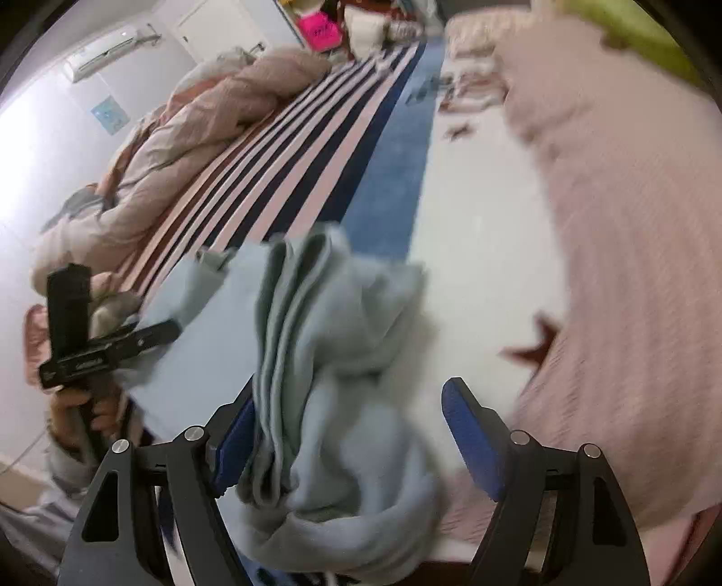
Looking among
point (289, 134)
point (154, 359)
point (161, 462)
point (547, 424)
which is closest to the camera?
point (161, 462)

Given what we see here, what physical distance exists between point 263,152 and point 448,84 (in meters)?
0.375

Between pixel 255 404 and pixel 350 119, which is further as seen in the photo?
pixel 350 119

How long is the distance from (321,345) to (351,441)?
0.041 metres

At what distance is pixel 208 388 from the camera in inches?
6.79

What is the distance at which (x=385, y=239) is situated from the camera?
0.199m

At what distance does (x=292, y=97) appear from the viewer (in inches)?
28.71

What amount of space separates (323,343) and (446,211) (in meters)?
0.140

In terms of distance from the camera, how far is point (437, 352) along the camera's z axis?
14.0 cm

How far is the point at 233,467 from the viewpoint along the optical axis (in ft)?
0.226

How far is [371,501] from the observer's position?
0.091 meters

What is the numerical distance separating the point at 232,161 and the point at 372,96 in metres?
0.357

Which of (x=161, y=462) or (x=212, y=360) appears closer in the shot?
(x=161, y=462)

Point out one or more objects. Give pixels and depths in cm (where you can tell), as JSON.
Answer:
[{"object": "pants", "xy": [325, 397], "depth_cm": 10.7}, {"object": "knitted pink cover", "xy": [632, 253]}]

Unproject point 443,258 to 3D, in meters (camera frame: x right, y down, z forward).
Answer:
(0.057, -0.031, 0.169)

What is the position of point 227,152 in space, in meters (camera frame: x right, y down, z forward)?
(-0.363, -0.443, 0.643)

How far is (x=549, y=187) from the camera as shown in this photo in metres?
0.140

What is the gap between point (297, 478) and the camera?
0.091m
